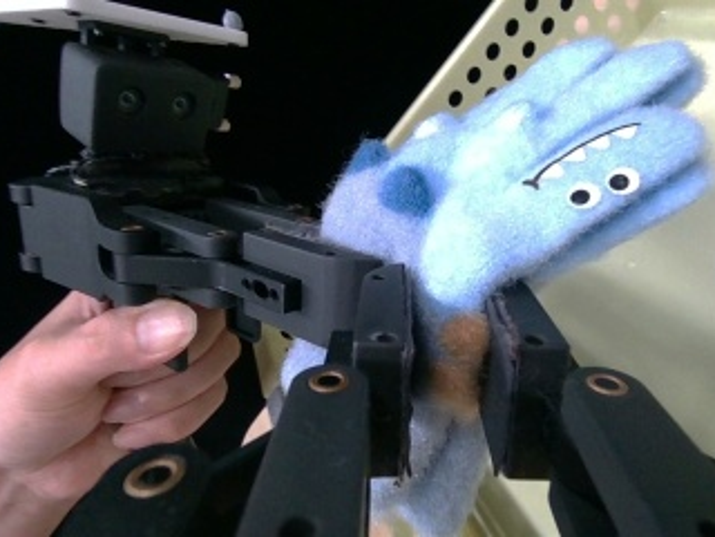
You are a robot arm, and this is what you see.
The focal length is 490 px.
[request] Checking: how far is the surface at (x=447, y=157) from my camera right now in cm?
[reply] 10.8 cm
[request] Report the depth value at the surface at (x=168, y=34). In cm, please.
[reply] 18.6 cm
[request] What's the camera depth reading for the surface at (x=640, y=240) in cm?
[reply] 21.1 cm
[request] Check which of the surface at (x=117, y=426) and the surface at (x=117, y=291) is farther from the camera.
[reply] The surface at (x=117, y=426)
